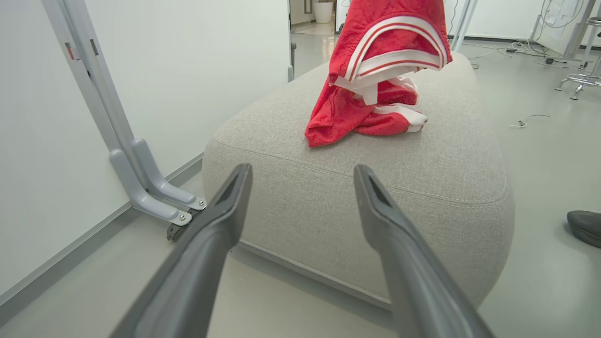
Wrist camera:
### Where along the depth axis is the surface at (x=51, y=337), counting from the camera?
0.487 metres

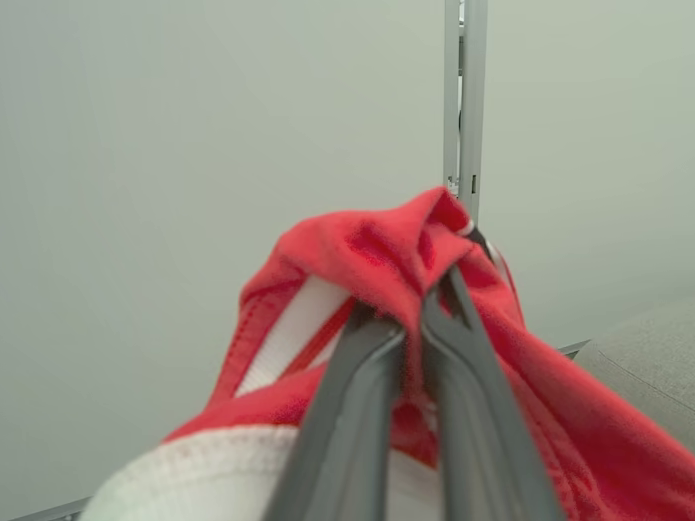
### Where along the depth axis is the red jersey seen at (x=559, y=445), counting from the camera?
0.094 metres

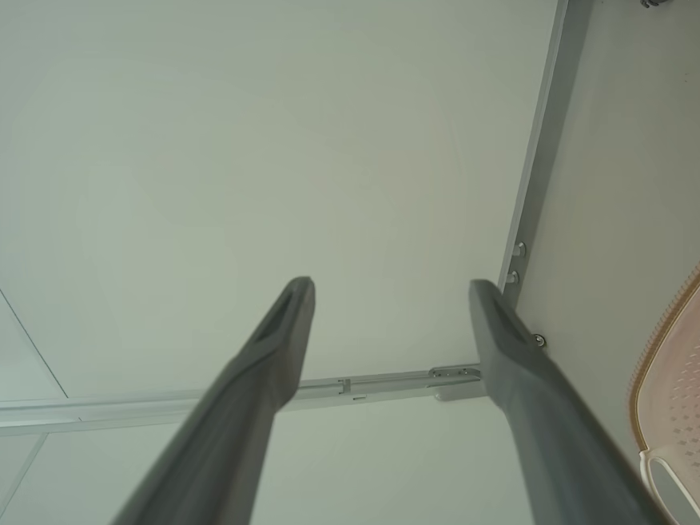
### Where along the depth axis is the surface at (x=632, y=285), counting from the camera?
0.623 metres

